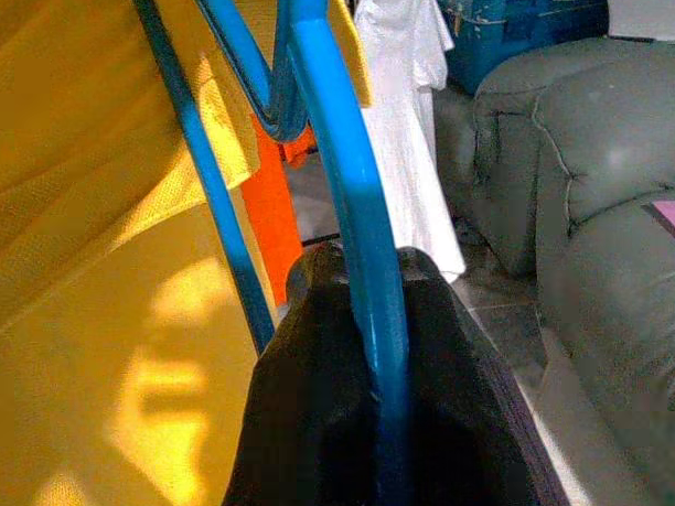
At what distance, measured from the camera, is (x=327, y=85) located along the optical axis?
6.4 cm

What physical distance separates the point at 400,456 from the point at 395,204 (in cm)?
78.6

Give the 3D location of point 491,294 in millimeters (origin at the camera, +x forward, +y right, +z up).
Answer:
(1076, 370, -101)

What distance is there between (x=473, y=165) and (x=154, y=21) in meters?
0.955

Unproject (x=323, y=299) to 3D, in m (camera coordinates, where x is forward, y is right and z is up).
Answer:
(0.071, -0.002, -0.007)

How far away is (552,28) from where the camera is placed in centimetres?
86.8

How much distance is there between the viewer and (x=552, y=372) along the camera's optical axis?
35.39 inches

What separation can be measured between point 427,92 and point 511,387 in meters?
0.852

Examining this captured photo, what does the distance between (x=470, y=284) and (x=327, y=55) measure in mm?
1109

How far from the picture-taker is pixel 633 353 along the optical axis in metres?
0.568

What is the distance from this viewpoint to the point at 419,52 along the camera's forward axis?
0.803 m

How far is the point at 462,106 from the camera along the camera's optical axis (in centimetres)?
97.2

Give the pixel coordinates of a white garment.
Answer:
(409, 142)

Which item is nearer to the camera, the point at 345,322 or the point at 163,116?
the point at 345,322

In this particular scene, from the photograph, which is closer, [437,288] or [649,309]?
[437,288]

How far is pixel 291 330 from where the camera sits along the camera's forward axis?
0.223ft

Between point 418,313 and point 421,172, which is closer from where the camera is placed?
point 418,313

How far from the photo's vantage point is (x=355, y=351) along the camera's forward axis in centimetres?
6.4
